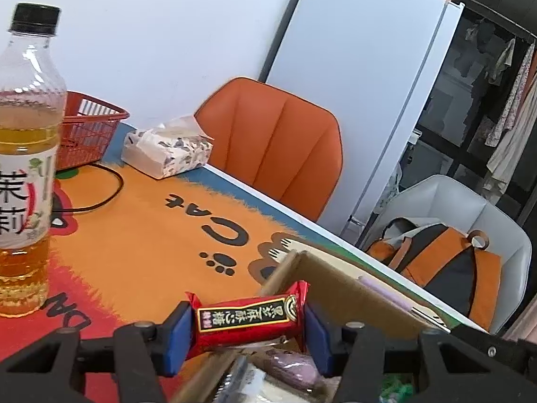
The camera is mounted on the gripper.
Is the tissue pack at (168,147) narrow enough to fit in a gripper that opens to 0.055 metres?
Options: Yes | No
No

Imagine someone sliding the tissue pack at (168,147) over to the red-wrapped snack bar at (249,319). Right or left, in the image?
Options: left | right
right

The tissue pack at (168,147) is where the open cardboard box at (329,284) needs to go. Does it have to move closer to the camera or farther from the camera?
Options: closer | farther
farther

Would a robot that picked up the tissue pack at (168,147) and carried it to the red-wrapped snack bar at (249,319) need to move it farther from the camera or closer to the camera?
Options: closer | farther
closer

Tell me whether the red-wrapped snack bar at (249,319) is left or right of the tea bottle at (12,175) in the image.
Options: left | right
right

Which is it in the photo: is the open cardboard box at (329,284) to the left or to the right of the tea bottle at (12,175)?
Options: left | right
right

Tell me whether the tea bottle at (12,175) has to head closer to the camera or farther from the camera to reach the tissue pack at (168,147).
Options: farther | closer
farther

